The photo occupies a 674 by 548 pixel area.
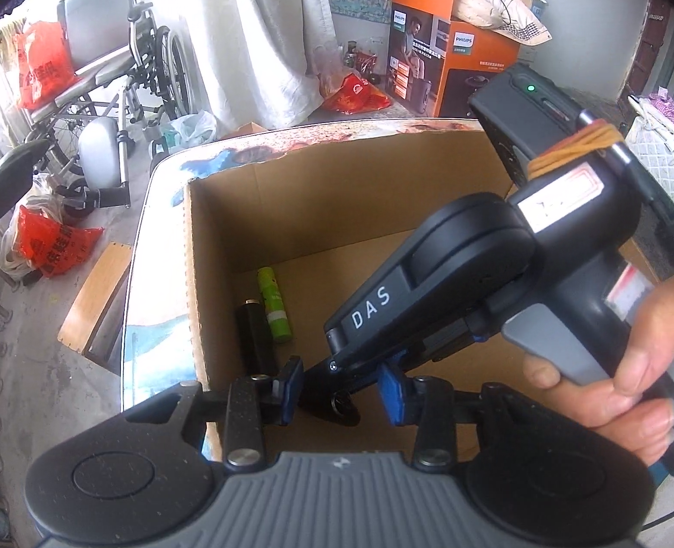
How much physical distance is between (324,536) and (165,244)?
35.9cm

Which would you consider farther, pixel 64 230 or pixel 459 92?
pixel 459 92

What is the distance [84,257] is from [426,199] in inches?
47.02

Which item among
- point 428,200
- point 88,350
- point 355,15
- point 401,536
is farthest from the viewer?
point 355,15

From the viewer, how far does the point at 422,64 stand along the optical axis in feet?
3.871

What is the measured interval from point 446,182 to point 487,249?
0.215 m

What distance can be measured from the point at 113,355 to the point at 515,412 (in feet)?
2.979

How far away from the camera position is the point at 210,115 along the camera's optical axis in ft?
3.459

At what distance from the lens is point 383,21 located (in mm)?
1437

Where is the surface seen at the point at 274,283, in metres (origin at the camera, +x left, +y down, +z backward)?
(0.052, 0.008, -0.266)

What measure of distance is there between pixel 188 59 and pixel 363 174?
4.453 feet

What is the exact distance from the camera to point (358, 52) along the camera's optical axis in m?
1.551

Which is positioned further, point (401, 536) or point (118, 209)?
point (118, 209)

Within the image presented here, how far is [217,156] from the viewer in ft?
1.298

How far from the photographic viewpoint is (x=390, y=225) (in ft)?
0.994

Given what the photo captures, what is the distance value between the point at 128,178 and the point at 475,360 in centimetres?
89.6

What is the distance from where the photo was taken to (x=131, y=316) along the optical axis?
28.1 cm

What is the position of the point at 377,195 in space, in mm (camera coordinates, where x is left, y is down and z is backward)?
(-34, -67, -271)

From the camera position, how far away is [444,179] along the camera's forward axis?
0.280 m

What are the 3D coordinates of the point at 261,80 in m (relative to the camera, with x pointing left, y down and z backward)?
(0.284, -0.730, -1.034)

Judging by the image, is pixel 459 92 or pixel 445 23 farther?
pixel 459 92

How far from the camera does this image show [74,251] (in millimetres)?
895

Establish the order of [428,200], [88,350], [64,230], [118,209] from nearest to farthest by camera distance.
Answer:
[428,200], [88,350], [64,230], [118,209]
